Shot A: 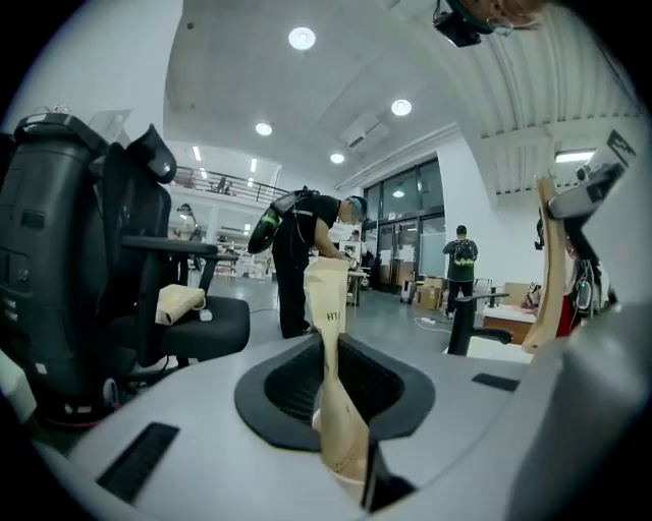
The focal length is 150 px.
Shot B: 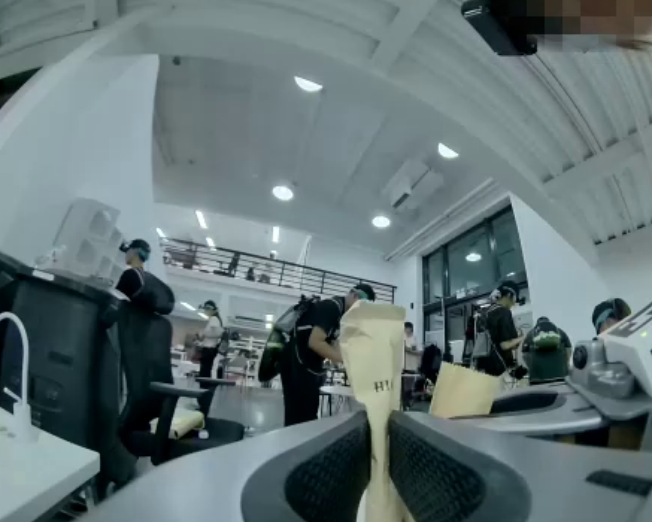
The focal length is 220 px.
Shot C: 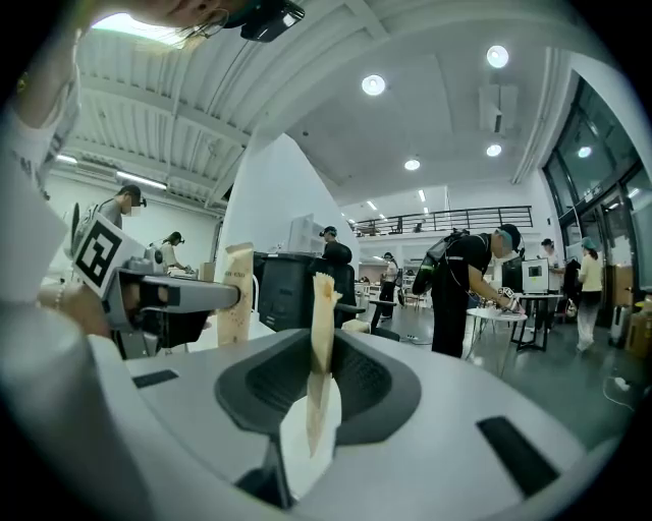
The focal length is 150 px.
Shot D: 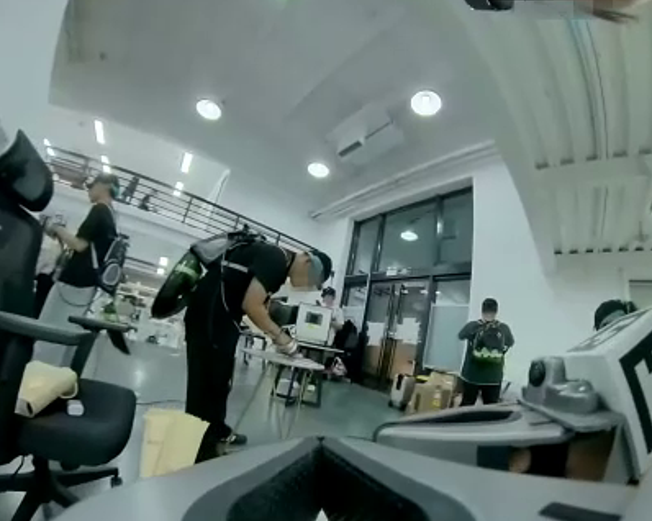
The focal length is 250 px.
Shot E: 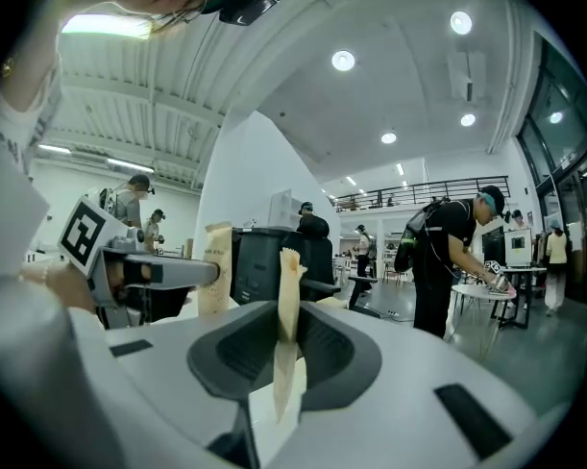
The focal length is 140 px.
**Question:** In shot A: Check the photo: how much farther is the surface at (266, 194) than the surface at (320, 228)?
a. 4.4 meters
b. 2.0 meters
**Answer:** a

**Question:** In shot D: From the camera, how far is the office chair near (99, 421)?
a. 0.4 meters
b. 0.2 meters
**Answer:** a

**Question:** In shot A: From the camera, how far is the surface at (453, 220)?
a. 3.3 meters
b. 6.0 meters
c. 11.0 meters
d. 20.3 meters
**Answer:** a

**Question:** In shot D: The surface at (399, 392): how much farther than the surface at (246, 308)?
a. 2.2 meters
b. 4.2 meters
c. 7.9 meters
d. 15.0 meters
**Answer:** a

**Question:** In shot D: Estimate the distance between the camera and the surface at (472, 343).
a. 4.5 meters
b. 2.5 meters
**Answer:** b

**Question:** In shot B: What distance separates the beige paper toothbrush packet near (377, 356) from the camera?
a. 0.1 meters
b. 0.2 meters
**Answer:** a

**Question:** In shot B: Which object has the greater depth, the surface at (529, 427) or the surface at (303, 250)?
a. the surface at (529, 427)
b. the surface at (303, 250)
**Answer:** b

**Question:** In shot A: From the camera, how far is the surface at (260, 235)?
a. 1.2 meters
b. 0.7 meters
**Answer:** a

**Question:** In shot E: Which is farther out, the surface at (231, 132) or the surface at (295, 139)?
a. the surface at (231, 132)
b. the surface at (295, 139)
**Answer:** b

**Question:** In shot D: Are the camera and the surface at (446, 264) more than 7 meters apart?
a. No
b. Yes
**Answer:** a

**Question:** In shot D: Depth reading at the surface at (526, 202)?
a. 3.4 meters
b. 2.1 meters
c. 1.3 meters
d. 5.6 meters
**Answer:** b

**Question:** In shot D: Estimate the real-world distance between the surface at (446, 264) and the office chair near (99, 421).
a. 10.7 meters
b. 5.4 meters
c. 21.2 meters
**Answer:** b

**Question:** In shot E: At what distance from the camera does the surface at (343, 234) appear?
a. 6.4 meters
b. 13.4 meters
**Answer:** a

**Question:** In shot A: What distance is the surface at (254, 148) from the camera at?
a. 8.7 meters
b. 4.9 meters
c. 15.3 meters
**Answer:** b

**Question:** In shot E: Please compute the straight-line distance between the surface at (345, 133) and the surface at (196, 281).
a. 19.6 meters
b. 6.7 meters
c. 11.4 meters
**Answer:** b

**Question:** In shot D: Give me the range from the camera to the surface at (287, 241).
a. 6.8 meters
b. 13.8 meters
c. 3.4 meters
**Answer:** a

